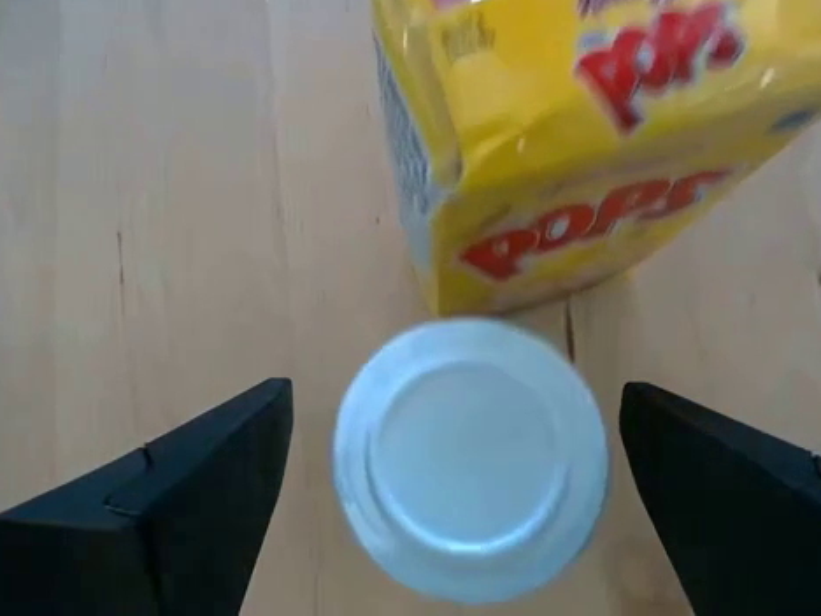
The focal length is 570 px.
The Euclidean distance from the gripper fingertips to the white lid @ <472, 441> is 1.9 centimeters.
